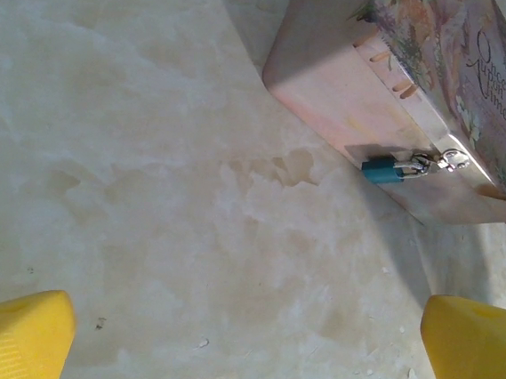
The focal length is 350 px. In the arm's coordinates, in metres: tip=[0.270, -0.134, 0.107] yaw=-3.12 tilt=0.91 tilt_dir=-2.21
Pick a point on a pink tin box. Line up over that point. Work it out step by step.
Pink tin box: at (399, 60)
Going straight down, the gripper lands at: (123, 287)
Error right in the picture ≈ 0.104 m
Error up in the picture ≈ 0.117 m
Picture right, in the arm's axes = (cos(yaw), sin(yaw)) = (cos(-3.12), sin(-3.12)) = (-1.000, -0.022)
Picture up, in the arm's axes = (-sin(yaw), cos(yaw)) = (0.022, -1.000)
Move = error right × picture right + error up × picture up = 0.104 × (-1.000, -0.022) + 0.117 × (0.022, -1.000) = (-0.101, -0.119) m
New position = tip + move = (0.270, -0.134) + (-0.101, -0.119) = (0.169, -0.253) m
Distance to move = √((-0.101)² + (-0.119)²) = 0.156 m
Lined up before the move (within 0.02 m)? 0.156 ≥ 0.02, so no
